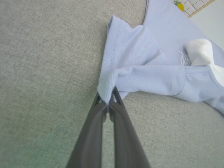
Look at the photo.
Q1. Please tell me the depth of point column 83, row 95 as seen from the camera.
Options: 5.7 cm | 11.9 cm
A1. 11.9 cm

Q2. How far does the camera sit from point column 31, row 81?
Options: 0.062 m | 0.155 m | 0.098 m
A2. 0.098 m

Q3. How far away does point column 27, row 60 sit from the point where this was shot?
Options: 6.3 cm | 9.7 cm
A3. 9.7 cm

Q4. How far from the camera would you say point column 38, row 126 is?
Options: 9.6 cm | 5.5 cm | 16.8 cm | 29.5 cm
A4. 9.6 cm

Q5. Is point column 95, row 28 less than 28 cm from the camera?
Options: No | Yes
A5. Yes

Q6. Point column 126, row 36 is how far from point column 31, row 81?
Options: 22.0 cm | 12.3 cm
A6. 12.3 cm

